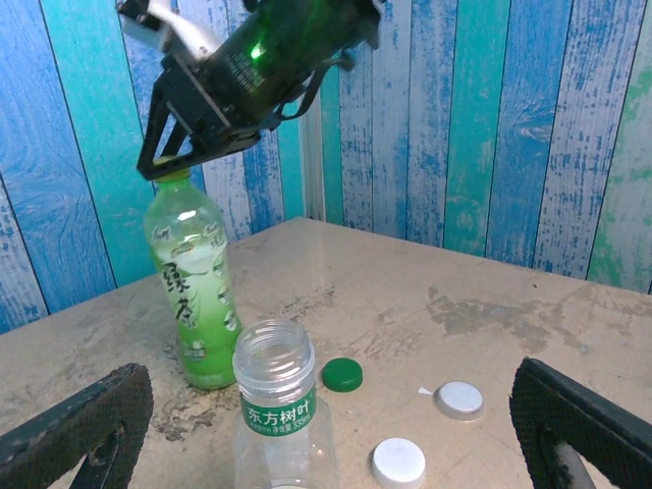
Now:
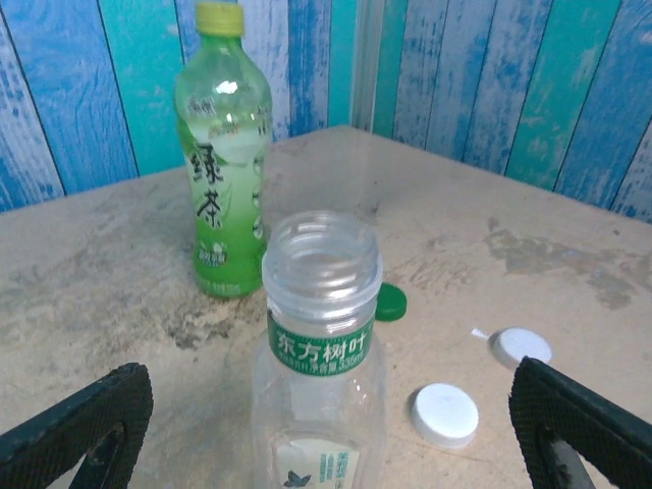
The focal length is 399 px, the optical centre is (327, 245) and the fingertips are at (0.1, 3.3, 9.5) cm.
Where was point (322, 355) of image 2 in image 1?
[279, 419]
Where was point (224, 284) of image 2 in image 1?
[207, 375]
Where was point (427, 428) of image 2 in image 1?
[383, 477]
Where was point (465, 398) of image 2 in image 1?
[414, 448]
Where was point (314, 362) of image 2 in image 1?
[275, 426]
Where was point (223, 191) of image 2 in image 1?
[192, 296]
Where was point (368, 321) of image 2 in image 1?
[309, 391]
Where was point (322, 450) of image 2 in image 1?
out of view
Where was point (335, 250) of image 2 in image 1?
[280, 344]
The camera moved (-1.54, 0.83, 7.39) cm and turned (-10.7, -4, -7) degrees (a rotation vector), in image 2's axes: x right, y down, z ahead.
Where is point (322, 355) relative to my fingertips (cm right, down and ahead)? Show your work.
Same point in image 1: (279, 419)
Lens distortion: small
Without the rotation = (279, 419) rotated by (10.7, 4, 7) degrees = (294, 330)
Parallax in x = 294 − 322 = -28 px
Pixels from centre = 294 − 327 = -33 px
Depth = (focal length × move right − pixels from centre × move ahead) ÷ parallax = (399 × (-1.54) − (-33) × 7.39) ÷ (-28) = (-614.46 − (-243.87)) ÷ (-28) = -370.59 ÷ (-28) = 13.2 cm
Right of the camera = (x − centre x) × depth ÷ focal length = (322 − 327) × 13.2 ÷ 399 = -0.2 cm
Down from the camera = (y − centre y) × depth ÷ focal length = (355 − 245) × 13.2 ÷ 399 = 3.6 cm
From the fingertips = (right, down, depth) − fingertips = (-0.2, 3.6, 13.2) − (0.1, 3.3, 9.5) = (-0.3, 0.3, 3.7) cm
Between the fingers? no
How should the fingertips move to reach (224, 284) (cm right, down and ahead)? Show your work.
Same point in image 1: (207, 375)
Lens distortion: small
Without the rotation = (207, 375) rotated by (10.7, 4, 7) degrees = (231, 282)
Parallax in x = 231 − 224 = 7 px, too small to triangulate
Depth by eye ≈ 32.9 cm
Right of the camera = (x − centre x) × depth ÷ focal length = (224 − 327) × 32.9 ÷ 399 = -8.5 cm
Down from the camera = (y − centre y) × depth ÷ focal length = (284 − 245) × 32.9 ÷ 399 = 3.2 cm
From the fingertips = (right, down, depth) − fingertips = (-8.5, 3.2, 32.9) − (0.1, 3.3, 9.5) = (-8.6, -0.1, 23.4) cm
Between the fingers? no
